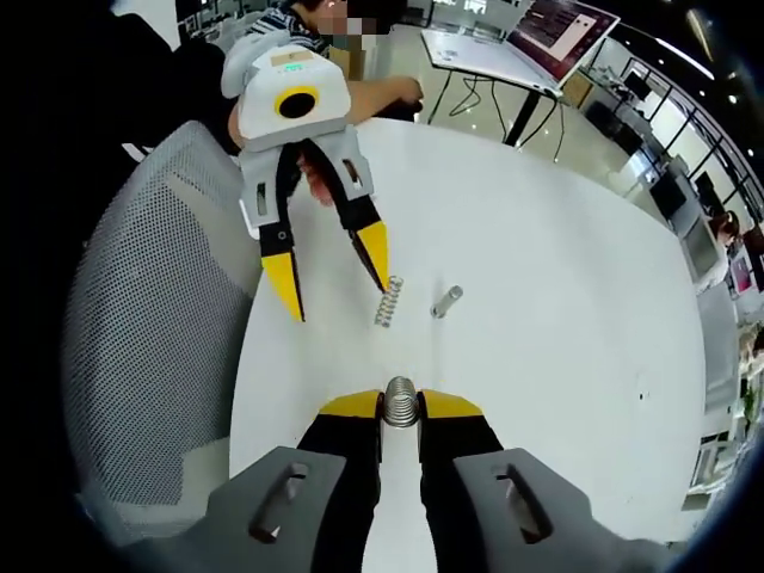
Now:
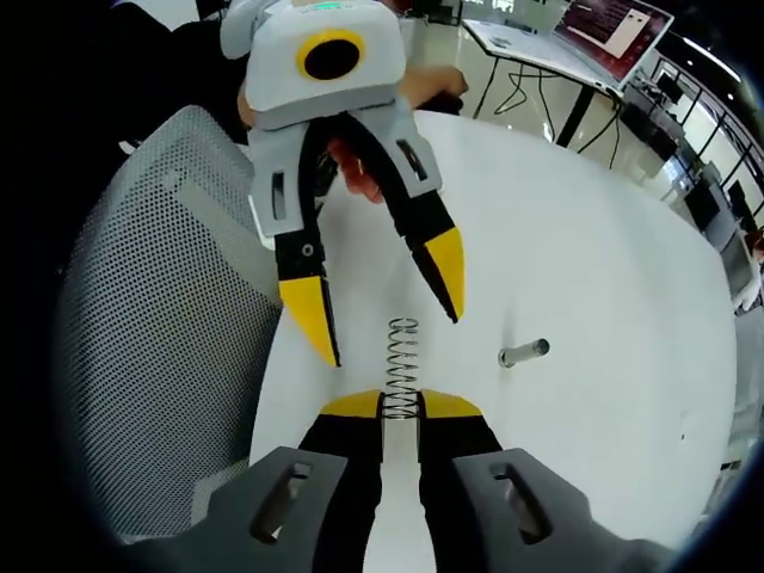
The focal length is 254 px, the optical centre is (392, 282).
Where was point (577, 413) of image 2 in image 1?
[512, 363]
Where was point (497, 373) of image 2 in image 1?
[429, 323]
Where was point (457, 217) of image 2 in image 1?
[398, 207]
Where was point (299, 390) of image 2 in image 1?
[273, 345]
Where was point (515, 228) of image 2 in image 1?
[447, 214]
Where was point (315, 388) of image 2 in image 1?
[286, 342]
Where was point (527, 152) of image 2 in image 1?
[466, 151]
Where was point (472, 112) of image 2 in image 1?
[427, 115]
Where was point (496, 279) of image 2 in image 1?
[428, 254]
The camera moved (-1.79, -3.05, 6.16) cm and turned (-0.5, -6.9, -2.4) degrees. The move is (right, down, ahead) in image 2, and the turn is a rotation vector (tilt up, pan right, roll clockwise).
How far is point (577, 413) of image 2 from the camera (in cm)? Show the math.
In image 1: (512, 363)
Lens distortion: too large to triangulate
Depth ≈ 16.7 cm
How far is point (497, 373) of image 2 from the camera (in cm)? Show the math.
In image 1: (429, 323)
Lens distortion: too large to triangulate
Depth ≈ 18.8 cm
